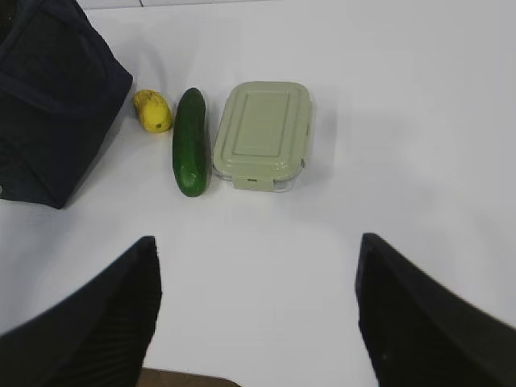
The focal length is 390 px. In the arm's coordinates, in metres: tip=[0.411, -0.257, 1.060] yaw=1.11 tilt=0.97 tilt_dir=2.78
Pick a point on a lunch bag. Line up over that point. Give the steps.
Lunch bag: at (52, 106)
Where the gripper would land: (297, 363)
Gap right in the picture ≈ -0.241 m
Gap up in the picture ≈ 0.250 m
Picture right, in the arm's axes = (cos(yaw), sin(yaw)) = (cos(1.11), sin(1.11)) = (0.445, 0.896)
Picture up, in the arm's axes = (-sin(yaw), cos(yaw)) = (-0.896, 0.445)
Move = gap right * picture right + gap up * picture up = -0.241 * (0.445, 0.896) + 0.250 * (-0.896, 0.445) = (-0.331, -0.105) m
New position = tip + move = (0.411, -0.257) + (-0.331, -0.105) = (0.080, -0.362) m
Distance to move = sqrt((-0.331)^2 + (-0.105)^2) = 0.347 m
Lined up already (within 0.02 m)? 0.347 >= 0.02, so no
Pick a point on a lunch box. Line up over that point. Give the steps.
Lunch box: at (264, 133)
Where the gripper would land: (297, 363)
Gap right in the picture ≈ -0.019 m
Gap up in the picture ≈ 0.226 m
Picture right, in the arm's axes = (cos(yaw), sin(yaw)) = (cos(1.11), sin(1.11)) = (0.445, 0.896)
Picture up, in the arm's axes = (-sin(yaw), cos(yaw)) = (-0.896, 0.445)
Move = gap right * picture right + gap up * picture up = -0.019 * (0.445, 0.896) + 0.226 * (-0.896, 0.445) = (-0.211, 0.084) m
New position = tip + move = (0.411, -0.257) + (-0.211, 0.084) = (0.200, -0.173) m
Distance to move = sqrt((-0.211)^2 + 0.084^2) = 0.227 m
Lined up already (within 0.02 m)? 0.227 >= 0.02, so no
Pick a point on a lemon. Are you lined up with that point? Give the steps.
Lemon: at (154, 110)
Where the gripper would land: (297, 363)
Gap right in the picture ≈ -0.162 m
Gap up in the picture ≈ 0.299 m
Picture right, in the arm's axes = (cos(yaw), sin(yaw)) = (cos(1.11), sin(1.11)) = (0.445, 0.896)
Picture up, in the arm's axes = (-sin(yaw), cos(yaw)) = (-0.896, 0.445)
Move = gap right * picture right + gap up * picture up = -0.162 * (0.445, 0.896) + 0.299 * (-0.896, 0.445) = (-0.340, -0.012) m
New position = tip + move = (0.411, -0.257) + (-0.340, -0.012) = (0.071, -0.269) m
Distance to move = sqrt((-0.340)^2 + (-0.012)^2) = 0.340 m
Lined up (within 0.02 m)? 0.340 >= 0.02, so no
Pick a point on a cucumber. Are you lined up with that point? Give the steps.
Cucumber: at (191, 141)
Where the gripper would land: (297, 363)
Gap right in the picture ≈ -0.108 m
Gap up in the picture ≈ 0.241 m
Picture right, in the arm's axes = (cos(yaw), sin(yaw)) = (cos(1.11), sin(1.11)) = (0.445, 0.896)
Picture up, in the arm's axes = (-sin(yaw), cos(yaw)) = (-0.896, 0.445)
Move = gap right * picture right + gap up * picture up = -0.108 * (0.445, 0.896) + 0.241 * (-0.896, 0.445) = (-0.264, 0.010) m
New position = tip + move = (0.411, -0.257) + (-0.264, 0.010) = (0.147, -0.247) m
Distance to move = sqrt((-0.264)^2 + 0.010^2) = 0.264 m
Lined up (within 0.02 m)? 0.264 >= 0.02, so no
